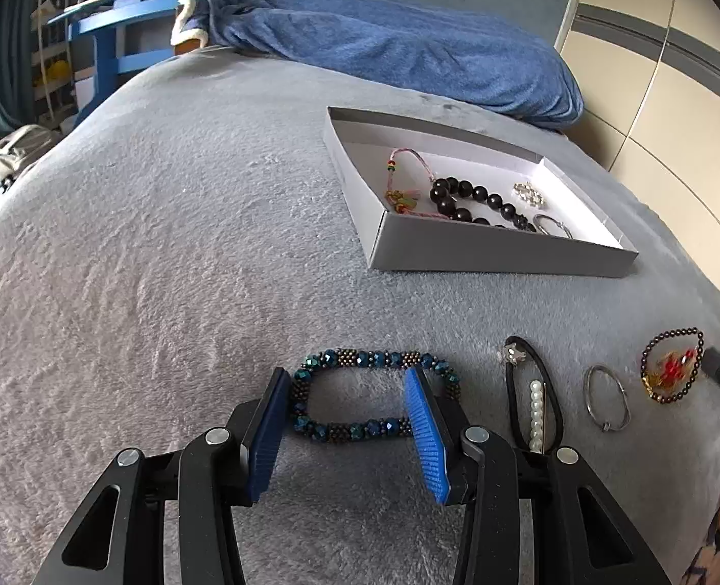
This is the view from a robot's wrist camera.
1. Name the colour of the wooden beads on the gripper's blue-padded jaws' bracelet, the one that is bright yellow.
The bracelet between the jaws isn't bright yellow; its beads are shiny dark blue-green and dark metallic, and don't look wooden.
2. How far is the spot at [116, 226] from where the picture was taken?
Around 14.7 cm.
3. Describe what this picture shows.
A gripper with blue pads is positioned around a beaded bracelet on a soft grey blanket, with other jewellery lying nearby and in an open box.
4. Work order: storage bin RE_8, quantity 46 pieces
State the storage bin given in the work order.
Storage bin RE_8
